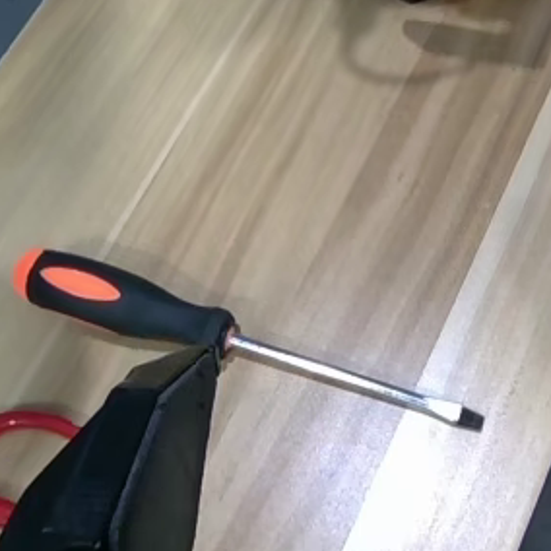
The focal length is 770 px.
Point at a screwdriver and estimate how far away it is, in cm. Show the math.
Location: (96, 293)
Edges: (18, 266), (482, 428)
Size in pixels = sqrt((482 - 18)^2 + (428 - 266)^2) = 491 px
Real size: about 17.9 cm
Distance = focal length * real size / size in pixels = 770 * 17.9 / 491 = 28.1 cm
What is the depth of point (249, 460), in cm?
27.0
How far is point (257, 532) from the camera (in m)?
0.261
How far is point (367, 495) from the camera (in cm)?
26.2
